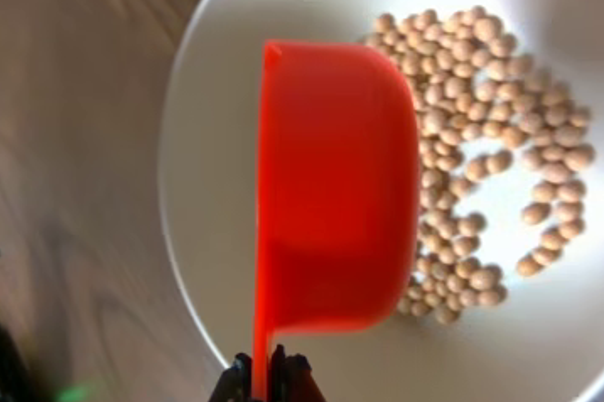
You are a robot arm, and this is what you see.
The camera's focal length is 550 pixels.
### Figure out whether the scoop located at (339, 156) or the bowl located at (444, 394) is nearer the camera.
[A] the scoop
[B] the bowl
A

